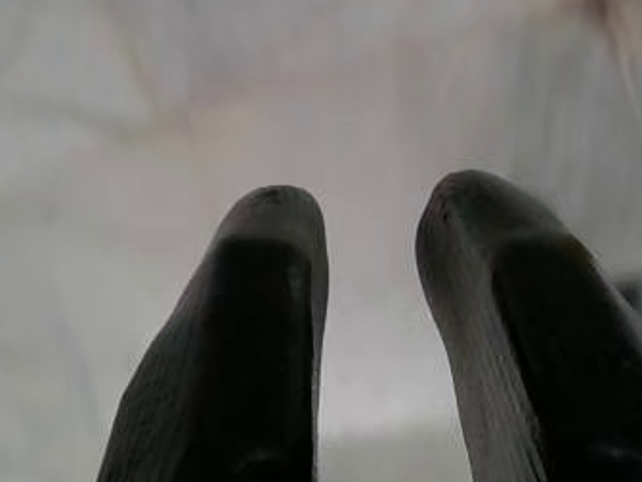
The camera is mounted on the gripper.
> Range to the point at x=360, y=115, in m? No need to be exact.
0.67
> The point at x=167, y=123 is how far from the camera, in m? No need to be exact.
0.72
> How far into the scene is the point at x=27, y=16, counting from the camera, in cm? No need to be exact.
76
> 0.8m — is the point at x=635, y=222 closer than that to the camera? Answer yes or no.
yes
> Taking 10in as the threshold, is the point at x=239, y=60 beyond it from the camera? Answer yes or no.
yes
